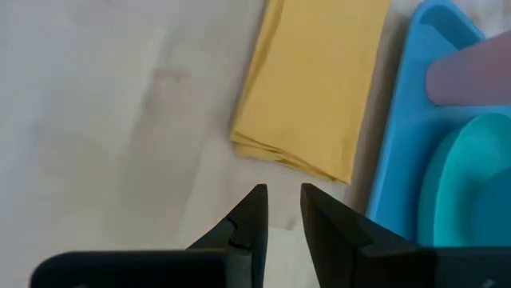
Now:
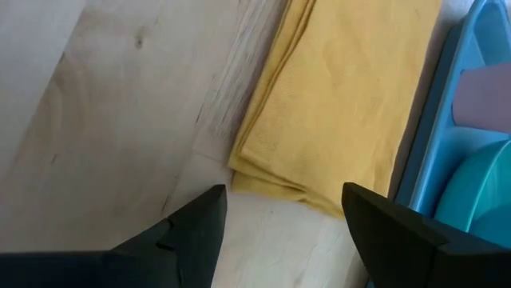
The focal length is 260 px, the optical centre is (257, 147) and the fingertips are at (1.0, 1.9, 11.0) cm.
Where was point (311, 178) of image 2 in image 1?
[285, 143]
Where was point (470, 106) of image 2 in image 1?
[440, 89]
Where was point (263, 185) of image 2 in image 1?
[251, 148]
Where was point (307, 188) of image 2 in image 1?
[283, 150]
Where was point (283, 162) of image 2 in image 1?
[263, 133]
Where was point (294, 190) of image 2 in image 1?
[274, 152]
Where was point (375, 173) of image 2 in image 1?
[342, 145]
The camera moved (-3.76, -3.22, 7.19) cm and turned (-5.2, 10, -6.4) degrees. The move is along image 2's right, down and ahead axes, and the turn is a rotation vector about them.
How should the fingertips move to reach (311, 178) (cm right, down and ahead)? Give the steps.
Same point in image 1: (285, 143)
Lens distortion: small
Without the rotation = (285, 143) rotated by (5.2, -10, 6.4) degrees = (241, 120)
Parallax in x = 241 - 311 = -70 px
Pixels from centre = 241 - 257 = -16 px
Depth = (focal length · move right - pixels from centre · move ahead) / parallax = (260 · (-3.76) - (-16) · 7.19) / (-70) = (-977.6 - (-115.04)) / (-70) = -862.56 / (-70) = 12.3 cm
Right of the camera = (x - centre x) · depth / focal length = (311 - 257) · 12.3 / 260 = 2.6 cm
Down from the camera = (y - centre y) · depth / focal length = (178 - 147) · 12.3 / 260 = 1.5 cm
Offset = (right, down, depth) - fingertips = (2.6, 1.5, 12.3) - (1.0, 1.9, 11.0) = (1.6, -0.4, 1.3) cm
Between the fingers? maybe
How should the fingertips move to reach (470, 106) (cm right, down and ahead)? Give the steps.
Same point in image 1: (440, 89)
Lens distortion: small
Without the rotation = (440, 89) rotated by (5.2, -10, 6.4) degrees = (388, 88)
Parallax in x = 388 - 470 = -82 px
Pixels from centre = 388 - 257 = 131 px
Depth = (focal length · move right - pixels from centre · move ahead) / parallax = (260 · (-3.76) - 131 · 7.19) / (-82) = (-977.6 - 941.89) / (-82) = -1919.49 / (-82) = 23.4 cm
Right of the camera ≈ 19.5 cm
Down from the camera ≈ -3.7 cm
Offset = (right, down, depth) - fingertips = (19.5, -3.7, 23.4) - (1.0, 1.9, 11.0) = (18.5, -5.6, 12.4) cm
Between the fingers? no
